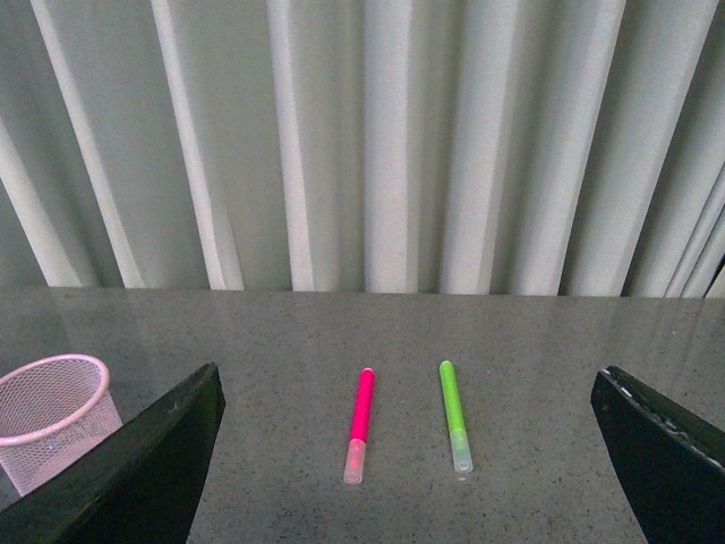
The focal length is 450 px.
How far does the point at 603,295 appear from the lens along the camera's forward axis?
2.133ft

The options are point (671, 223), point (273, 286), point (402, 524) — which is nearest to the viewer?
point (402, 524)

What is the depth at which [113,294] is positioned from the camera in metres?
0.654

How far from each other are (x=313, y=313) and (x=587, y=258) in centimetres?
38.9

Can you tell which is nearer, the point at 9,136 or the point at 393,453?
the point at 393,453

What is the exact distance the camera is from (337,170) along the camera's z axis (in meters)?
0.599

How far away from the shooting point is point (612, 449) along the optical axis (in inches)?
3.62

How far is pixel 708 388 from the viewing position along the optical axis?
0.478 m

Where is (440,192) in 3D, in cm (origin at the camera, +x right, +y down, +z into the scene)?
(10.4, -11.5, 61.1)

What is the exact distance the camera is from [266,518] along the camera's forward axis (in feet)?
1.156

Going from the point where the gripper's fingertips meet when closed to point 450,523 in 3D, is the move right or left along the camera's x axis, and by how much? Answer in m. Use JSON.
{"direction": "right", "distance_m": 0.059}

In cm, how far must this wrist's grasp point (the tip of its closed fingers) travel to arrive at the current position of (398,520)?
30.0

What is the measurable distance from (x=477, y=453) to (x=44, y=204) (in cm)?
62.6

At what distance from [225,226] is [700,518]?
60.4cm

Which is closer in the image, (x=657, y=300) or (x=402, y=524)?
(x=402, y=524)

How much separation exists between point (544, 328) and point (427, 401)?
21.2cm

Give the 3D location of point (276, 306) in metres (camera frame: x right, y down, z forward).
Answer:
(-0.119, 0.040, 0.623)

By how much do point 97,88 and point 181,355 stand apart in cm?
32.8

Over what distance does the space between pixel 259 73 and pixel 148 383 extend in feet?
1.264

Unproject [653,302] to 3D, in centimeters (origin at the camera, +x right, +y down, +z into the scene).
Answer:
(40.4, 3.4, 62.3)

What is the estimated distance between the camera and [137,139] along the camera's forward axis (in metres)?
0.578

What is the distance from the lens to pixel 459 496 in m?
0.366

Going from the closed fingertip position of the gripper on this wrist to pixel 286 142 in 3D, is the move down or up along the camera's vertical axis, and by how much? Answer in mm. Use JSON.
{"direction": "up", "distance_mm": 186}

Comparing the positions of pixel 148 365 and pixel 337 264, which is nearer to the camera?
pixel 148 365

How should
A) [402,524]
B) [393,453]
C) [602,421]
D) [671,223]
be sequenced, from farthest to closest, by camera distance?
[671,223] > [393,453] > [402,524] > [602,421]

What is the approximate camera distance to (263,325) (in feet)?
1.921

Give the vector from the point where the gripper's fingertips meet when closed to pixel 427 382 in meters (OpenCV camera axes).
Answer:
(0.061, 0.090, 0.384)
